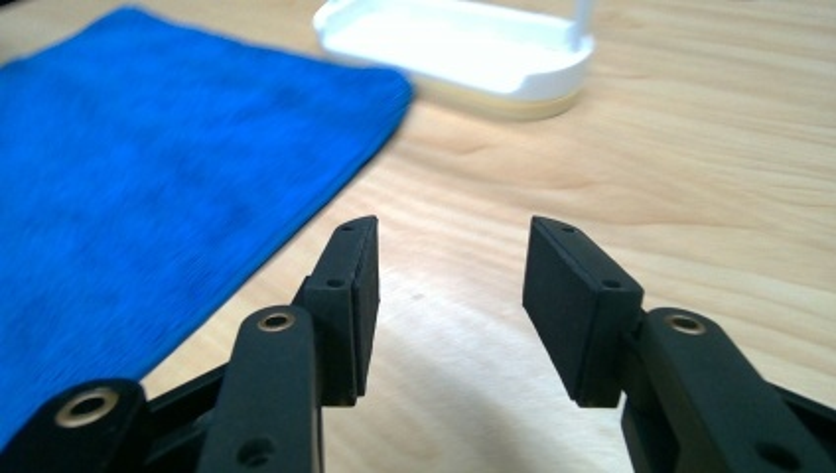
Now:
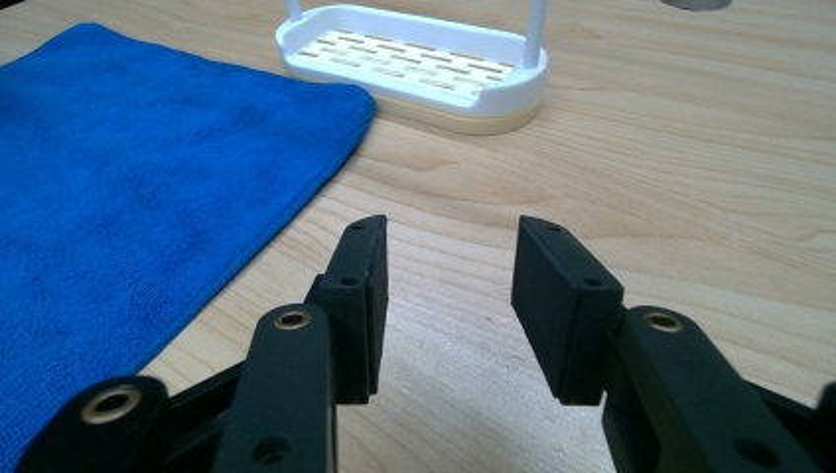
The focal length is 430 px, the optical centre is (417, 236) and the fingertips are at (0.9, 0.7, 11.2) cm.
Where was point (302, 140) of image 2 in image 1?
[339, 123]
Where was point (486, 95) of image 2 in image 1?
[526, 81]
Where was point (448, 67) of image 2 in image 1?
[488, 53]
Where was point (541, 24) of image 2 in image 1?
[587, 8]
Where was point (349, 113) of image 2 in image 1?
[386, 97]
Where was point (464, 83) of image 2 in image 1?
[504, 69]
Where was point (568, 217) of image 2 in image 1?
[611, 203]
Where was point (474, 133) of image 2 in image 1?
[514, 118]
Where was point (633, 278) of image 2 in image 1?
[679, 265]
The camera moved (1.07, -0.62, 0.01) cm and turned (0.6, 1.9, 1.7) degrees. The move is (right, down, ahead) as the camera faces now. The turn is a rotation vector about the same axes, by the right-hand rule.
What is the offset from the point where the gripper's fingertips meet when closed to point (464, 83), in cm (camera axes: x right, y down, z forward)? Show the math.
Match in image 1: (504, 69)
Lens distortion: small
With the camera's turn undone = (504, 69) rotated by (-0.6, -1.9, -1.7) degrees = (484, 73)
Disparity in x = 484 - 464 = 20 px
Pixels from centre = 484 - 417 = 67 px
Depth = (focal length * move right - pixels from centre * move ahead) / disparity = (430 * 1.07 - 67 * 0.01) / 20 = (460.1 - 0.67) / 20 = 459.43 / 20 = 23.0 cm
Right of the camera = (x - centre x) * depth / focal length = (464 - 417) * 23.0 / 430 = 2.5 cm
Down from the camera = (y - centre y) * depth / focal length = (83 - 236) * 23.0 / 430 = -8.2 cm
From the fingertips = (right, down, depth) - fingertips = (2.5, -8.2, 23.0) - (0.9, 0.7, 11.2) = (1.6, -8.9, 11.8) cm
Would closing now pinch that exact spot? no
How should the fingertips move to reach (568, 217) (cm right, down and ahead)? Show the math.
Match in image 1: (611, 203)
Lens distortion: small
With the camera's turn undone = (611, 203) rotated by (-0.6, -1.9, -1.7) degrees = (593, 203)
Disparity in x = 593 - 568 = 25 px
Pixels from centre = 593 - 417 = 176 px
Depth = (focal length * move right - pixels from centre * move ahead) / disparity = (430 * 1.07 - 176 * 0.01) / 25 = (460.1 - 1.76) / 25 = 458.34 / 25 = 18.3 cm
Right of the camera = (x - centre x) * depth / focal length = (568 - 417) * 18.3 / 430 = 6.4 cm
Down from the camera = (y - centre y) * depth / focal length = (217 - 236) * 18.3 / 430 = -0.8 cm
From the fingertips = (right, down, depth) - fingertips = (6.4, -0.8, 18.3) - (0.9, 0.7, 11.2) = (5.5, -1.5, 7.1) cm
Would closing now pinch that exact spot? no
